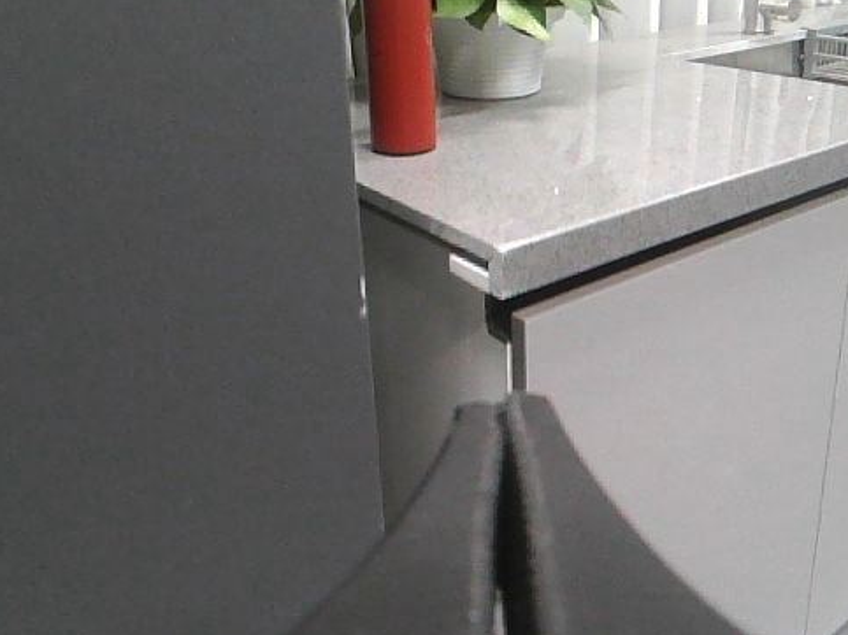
- the dark-grey slab near column 132, row 239 lateral offset: 0.156 metres to the left
- tool tip to the dark-grey slab near column 132, row 239 along axis: 0.246 metres
